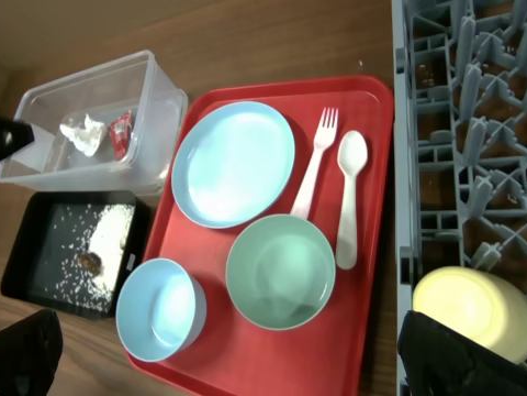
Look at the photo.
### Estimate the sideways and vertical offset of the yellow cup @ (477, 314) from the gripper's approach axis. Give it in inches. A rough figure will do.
To line the gripper up with the yellow cup @ (477, 314) in its own frame, it should move 6 inches to the right and 4 inches down.

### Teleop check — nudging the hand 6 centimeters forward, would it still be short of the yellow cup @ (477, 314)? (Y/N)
Y.

